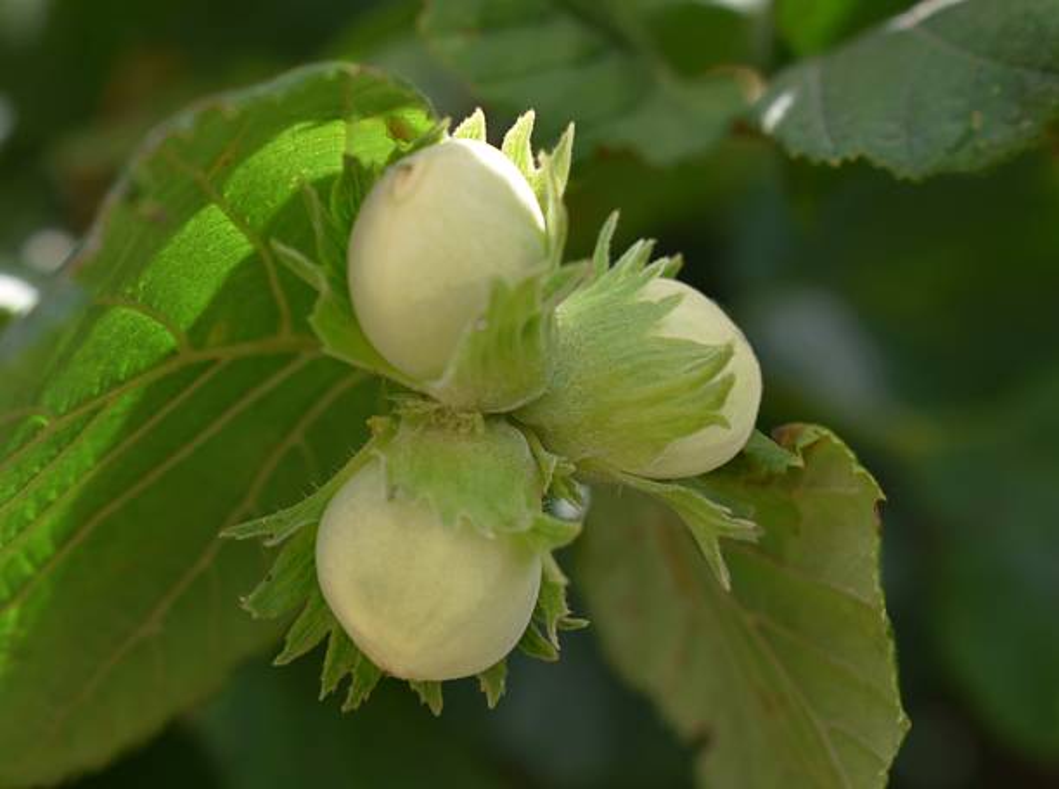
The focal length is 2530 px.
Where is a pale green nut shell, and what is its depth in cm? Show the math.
Location: (440, 250)
Edge pixels: (383, 355), (494, 147)
Size in pixels = √((494 − 383)² + (355 − 147)²) = 236 px
Physical size ≈ 1.8 cm
Depth = focal length × physical size / size in pixels = 2530 × 1.8 / 236 = 19.3 cm
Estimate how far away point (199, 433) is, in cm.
23.9
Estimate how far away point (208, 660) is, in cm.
26.0
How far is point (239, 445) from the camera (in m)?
0.243
